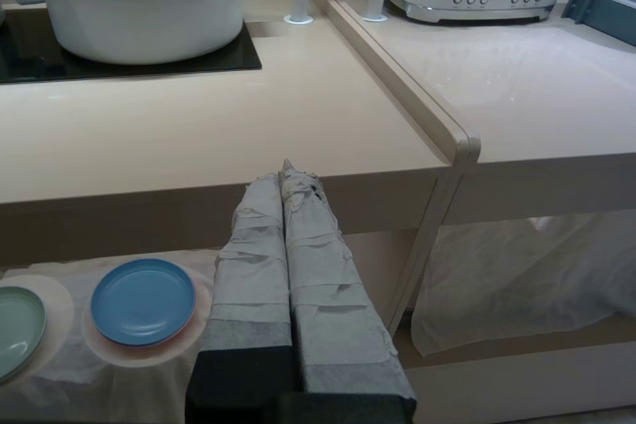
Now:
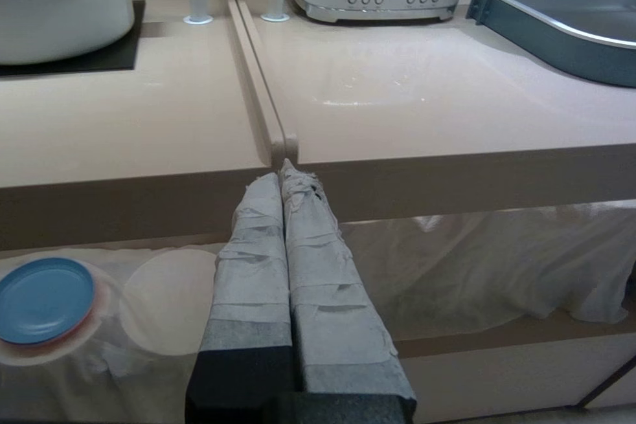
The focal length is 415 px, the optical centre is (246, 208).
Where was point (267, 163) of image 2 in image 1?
[447, 163]
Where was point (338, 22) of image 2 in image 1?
[440, 22]
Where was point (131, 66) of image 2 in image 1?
[258, 66]
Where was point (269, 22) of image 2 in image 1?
[368, 23]
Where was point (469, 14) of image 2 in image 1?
[565, 13]
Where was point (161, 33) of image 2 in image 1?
[268, 33]
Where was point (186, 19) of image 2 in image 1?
[287, 19]
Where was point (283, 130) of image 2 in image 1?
[463, 129]
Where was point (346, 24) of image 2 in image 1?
[448, 24]
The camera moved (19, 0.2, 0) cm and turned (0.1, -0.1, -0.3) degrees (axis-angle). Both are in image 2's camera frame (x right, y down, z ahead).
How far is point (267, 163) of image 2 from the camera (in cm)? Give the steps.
Same point in image 1: (447, 163)
Lens distortion: small
Corrected for the turn = (447, 163) rotated by (-0.1, 0.1, 0.3) degrees = (448, 165)
Parallax in x = 448 − 267 = 181 px
Pixels from centre = 448 − 246 = 202 px
Depth = (focal length × move right − pixels from centre × move ahead) ÷ parallax = (415 × 19 − 202 × 0) ÷ 181 = (7885 − 0) ÷ 181 = 7885 ÷ 181 = 43.6 cm
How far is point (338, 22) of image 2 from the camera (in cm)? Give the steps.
Same point in image 1: (440, 22)
Lens distortion: small
Corrected for the turn = (440, 22) rotated by (-0.1, 0.1, 0.3) degrees = (442, 24)
Parallax in x = 442 − 338 = 104 px
Pixels from centre = 442 − 246 = 196 px
Depth = (focal length × move right − pixels from centre × move ahead) ÷ parallax = (415 × 19 − 196 × 0) ÷ 104 = (7885 − 0) ÷ 104 = 7885 ÷ 104 = 75.8 cm
